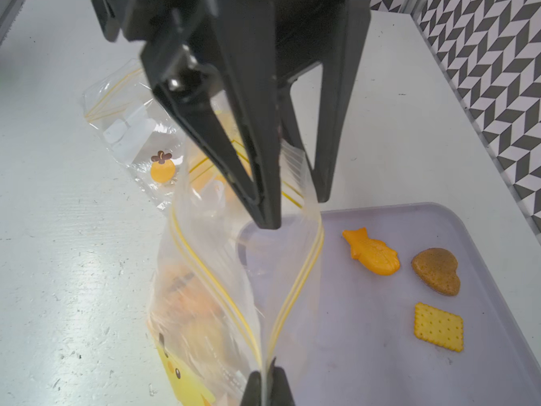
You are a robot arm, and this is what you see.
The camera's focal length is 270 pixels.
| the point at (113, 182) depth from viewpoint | 0.296 meters |
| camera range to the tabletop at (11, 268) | 0.227 meters |
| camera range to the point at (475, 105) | 0.511 meters |
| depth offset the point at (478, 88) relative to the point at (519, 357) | 0.209 meters |
